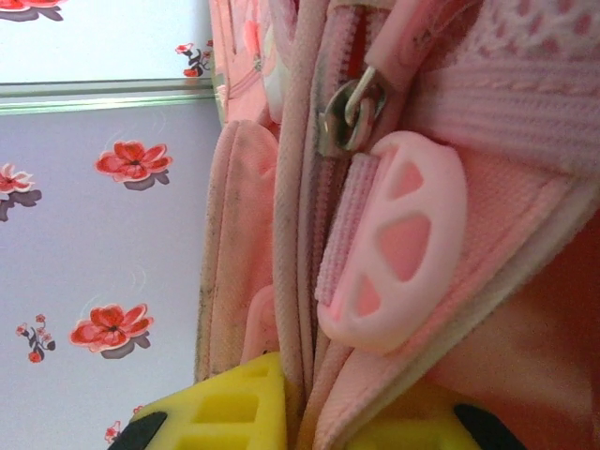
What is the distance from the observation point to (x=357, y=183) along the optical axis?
67mm

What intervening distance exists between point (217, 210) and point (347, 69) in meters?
0.05

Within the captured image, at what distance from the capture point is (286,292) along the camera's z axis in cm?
7.4

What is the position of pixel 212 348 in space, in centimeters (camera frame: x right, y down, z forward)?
(-2.4, 3.3, 9.8)

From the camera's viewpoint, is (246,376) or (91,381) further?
(91,381)

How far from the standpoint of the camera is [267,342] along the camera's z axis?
3.72 inches

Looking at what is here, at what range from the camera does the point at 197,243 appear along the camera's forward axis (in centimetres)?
64.1

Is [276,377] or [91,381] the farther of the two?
[91,381]

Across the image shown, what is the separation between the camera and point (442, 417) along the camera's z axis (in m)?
0.06

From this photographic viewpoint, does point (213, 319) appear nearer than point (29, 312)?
Yes

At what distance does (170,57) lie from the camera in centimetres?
56.4

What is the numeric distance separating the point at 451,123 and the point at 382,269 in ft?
0.09

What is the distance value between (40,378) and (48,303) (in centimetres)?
11.0

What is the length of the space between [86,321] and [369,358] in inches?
24.76

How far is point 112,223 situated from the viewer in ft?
1.96

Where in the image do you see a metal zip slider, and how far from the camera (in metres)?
[350,109], 0.065 metres

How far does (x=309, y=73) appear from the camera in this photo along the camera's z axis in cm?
6.7

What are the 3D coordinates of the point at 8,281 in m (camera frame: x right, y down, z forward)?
(-0.439, 0.084, 0.540)
